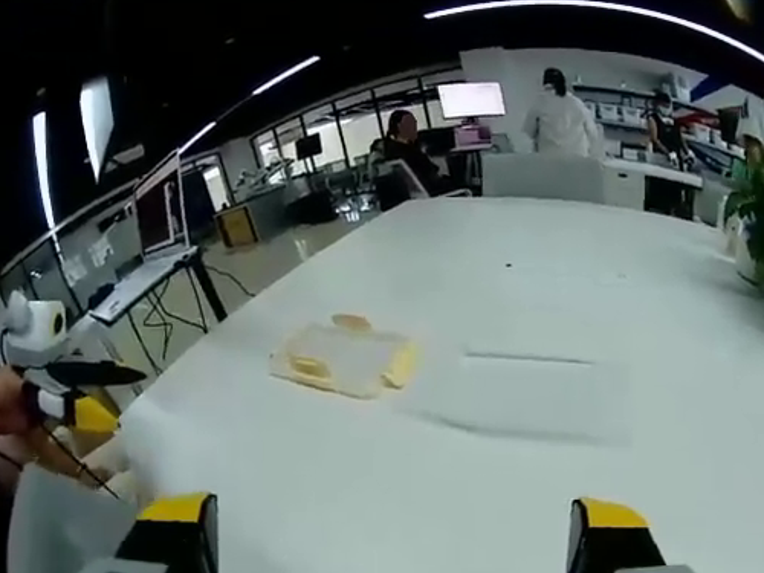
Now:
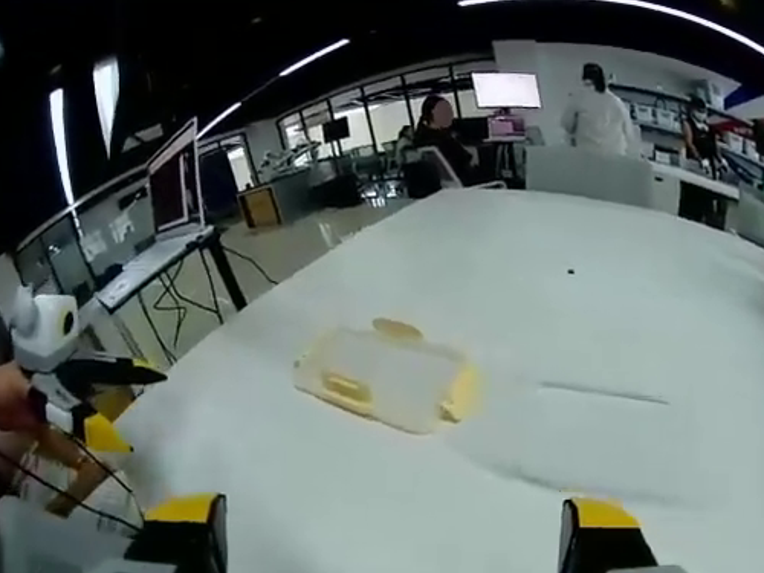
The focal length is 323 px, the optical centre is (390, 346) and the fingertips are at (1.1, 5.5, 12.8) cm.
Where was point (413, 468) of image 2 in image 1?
[362, 424]
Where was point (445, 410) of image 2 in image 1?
[387, 379]
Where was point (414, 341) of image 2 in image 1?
[364, 331]
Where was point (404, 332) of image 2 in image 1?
[357, 324]
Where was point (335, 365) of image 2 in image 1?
[301, 352]
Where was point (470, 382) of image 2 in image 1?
[410, 356]
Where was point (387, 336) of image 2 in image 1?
[344, 329]
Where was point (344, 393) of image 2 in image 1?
[308, 372]
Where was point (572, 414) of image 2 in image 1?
[499, 377]
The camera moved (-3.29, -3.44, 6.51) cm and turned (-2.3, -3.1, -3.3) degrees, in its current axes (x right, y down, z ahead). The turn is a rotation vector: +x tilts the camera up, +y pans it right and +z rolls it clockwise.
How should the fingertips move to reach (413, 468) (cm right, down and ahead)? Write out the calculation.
Same point in image 1: (362, 424)
Lens distortion: too large to triangulate
Depth by eye ~ 24.3 cm
Right of the camera ~ 1.8 cm
Down from the camera ~ 9.6 cm
Offset = (right, down, depth) - fingertips = (1.8, 9.6, 24.3) - (1.1, 5.5, 12.8) = (0.7, 4.1, 11.5) cm
If I closed now, would that point be between the fingertips? no
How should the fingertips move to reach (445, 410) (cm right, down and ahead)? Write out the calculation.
Same point in image 1: (387, 379)
Lens distortion: small
Without the rotation = (387, 379) rotated by (2.3, 3.1, 3.3) degrees = (403, 366)
Disparity in y = 366 - 410 = -44 px
Pixels from centre = 366 - 346 = 20 px
Depth = (focal length * move down - pixels from centre * move ahead) / disparity = (323 * (-3.44) - 20 * 6.51) / (-44) = (-1111.12 - 130.2) / (-44) = -1241.32 / (-44) = 28.2 cm
Right of the camera = (x - centre x) * depth / focal length = (445 - 390) * 28.2 / 323 = 4.8 cm
Down from the camera = (y - centre y) * depth / focal length = (410 - 346) * 28.2 / 323 = 5.6 cm
Offset = (right, down, depth) - fingertips = (4.8, 5.6, 28.2) - (1.1, 5.5, 12.8) = (3.7, 0.1, 15.4) cm
If I closed now, would that point be between the fingertips? no
